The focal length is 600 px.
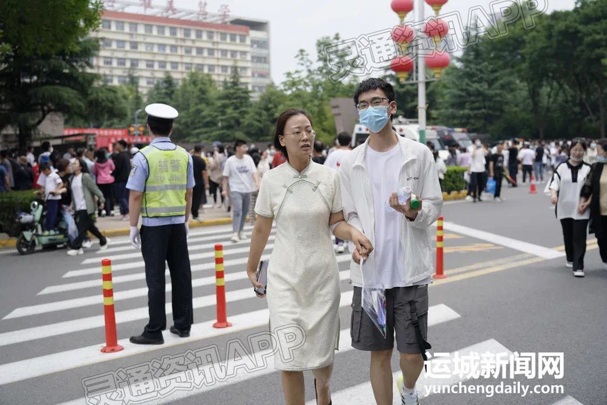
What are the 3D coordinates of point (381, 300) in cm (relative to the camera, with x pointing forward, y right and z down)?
(351, 45, 57)

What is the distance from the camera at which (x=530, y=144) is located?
31.9m

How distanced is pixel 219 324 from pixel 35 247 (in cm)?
674

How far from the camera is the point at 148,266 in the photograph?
5.56 metres

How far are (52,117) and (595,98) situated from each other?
3955 centimetres

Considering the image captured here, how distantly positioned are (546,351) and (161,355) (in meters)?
3.35

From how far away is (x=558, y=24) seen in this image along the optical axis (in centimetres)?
3962

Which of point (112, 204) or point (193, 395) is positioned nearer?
point (193, 395)

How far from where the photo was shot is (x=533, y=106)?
51.8 m

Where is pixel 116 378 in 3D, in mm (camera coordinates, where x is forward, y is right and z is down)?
(4879, -1517, 1421)

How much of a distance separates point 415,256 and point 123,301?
5.09 meters

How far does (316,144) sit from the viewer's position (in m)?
10.6

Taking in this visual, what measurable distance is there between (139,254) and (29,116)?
19124 mm

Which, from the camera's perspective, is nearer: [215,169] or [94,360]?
[94,360]

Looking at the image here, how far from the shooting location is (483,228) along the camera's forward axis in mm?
12703

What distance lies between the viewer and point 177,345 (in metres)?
5.66

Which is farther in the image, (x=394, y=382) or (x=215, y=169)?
(x=215, y=169)

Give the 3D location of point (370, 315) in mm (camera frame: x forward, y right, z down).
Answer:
(3521, 389, 658)

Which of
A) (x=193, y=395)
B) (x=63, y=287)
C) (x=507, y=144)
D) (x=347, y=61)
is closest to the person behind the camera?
(x=193, y=395)

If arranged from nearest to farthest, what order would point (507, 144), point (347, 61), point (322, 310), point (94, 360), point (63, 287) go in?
point (322, 310)
point (94, 360)
point (63, 287)
point (347, 61)
point (507, 144)

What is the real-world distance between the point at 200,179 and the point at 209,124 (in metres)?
51.8

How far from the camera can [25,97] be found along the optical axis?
89.9ft

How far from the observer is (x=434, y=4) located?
12.5 meters
